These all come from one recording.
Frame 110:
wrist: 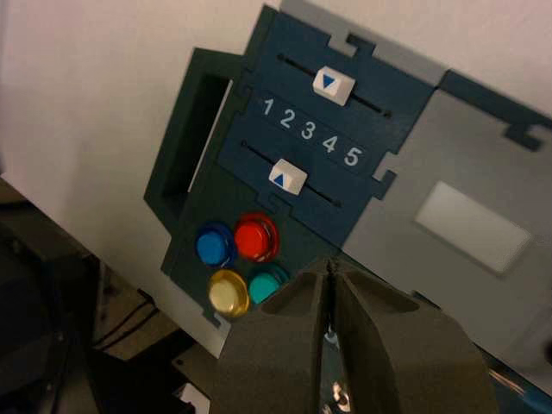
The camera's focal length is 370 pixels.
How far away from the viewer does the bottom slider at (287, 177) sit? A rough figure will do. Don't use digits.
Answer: twenty centimetres
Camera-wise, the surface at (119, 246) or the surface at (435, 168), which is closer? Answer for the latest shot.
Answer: the surface at (435, 168)
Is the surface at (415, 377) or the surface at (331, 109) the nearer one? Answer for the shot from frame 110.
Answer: the surface at (415, 377)
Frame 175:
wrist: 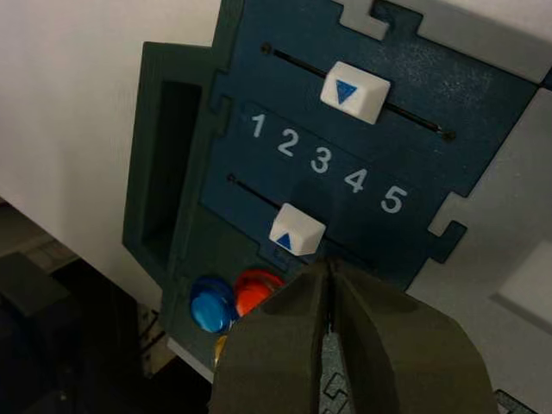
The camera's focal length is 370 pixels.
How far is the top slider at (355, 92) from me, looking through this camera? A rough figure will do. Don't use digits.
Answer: eleven centimetres
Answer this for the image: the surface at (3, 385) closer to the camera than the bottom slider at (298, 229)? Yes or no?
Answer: no
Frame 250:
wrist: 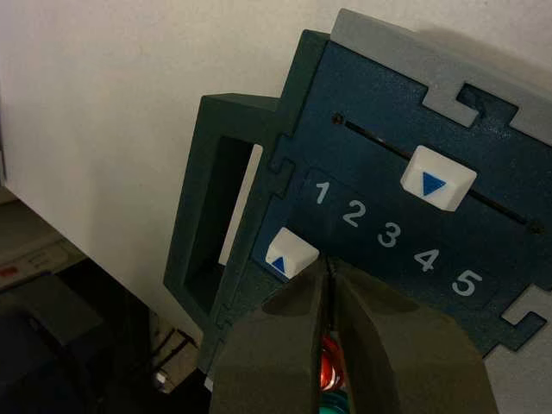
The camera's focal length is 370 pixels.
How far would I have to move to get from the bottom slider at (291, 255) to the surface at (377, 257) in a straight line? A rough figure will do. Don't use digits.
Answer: three centimetres
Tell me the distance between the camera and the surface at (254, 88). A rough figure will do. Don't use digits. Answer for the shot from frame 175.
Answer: fourteen centimetres
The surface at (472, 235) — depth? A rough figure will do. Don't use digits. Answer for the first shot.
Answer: seventeen centimetres
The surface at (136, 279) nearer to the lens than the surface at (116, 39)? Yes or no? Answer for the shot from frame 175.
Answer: no
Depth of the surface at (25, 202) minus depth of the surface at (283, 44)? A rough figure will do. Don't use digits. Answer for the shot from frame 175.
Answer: thirty-four centimetres
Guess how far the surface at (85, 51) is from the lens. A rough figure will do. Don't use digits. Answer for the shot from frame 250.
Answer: thirty-three centimetres
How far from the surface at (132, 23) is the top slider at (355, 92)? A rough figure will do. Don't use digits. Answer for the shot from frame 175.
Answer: twenty-five centimetres
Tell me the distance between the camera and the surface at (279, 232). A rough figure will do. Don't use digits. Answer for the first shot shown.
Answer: twenty-three centimetres
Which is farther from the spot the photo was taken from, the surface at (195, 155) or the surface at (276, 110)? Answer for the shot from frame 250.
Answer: the surface at (195, 155)
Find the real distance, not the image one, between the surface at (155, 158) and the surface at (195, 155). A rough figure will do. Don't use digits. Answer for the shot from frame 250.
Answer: seventeen centimetres
